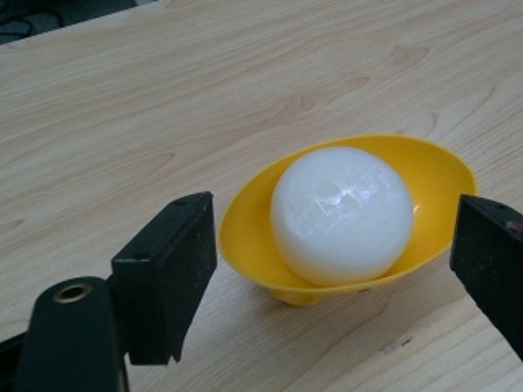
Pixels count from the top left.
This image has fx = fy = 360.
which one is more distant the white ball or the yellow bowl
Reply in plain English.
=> I think the yellow bowl.
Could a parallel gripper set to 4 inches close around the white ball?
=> Yes.
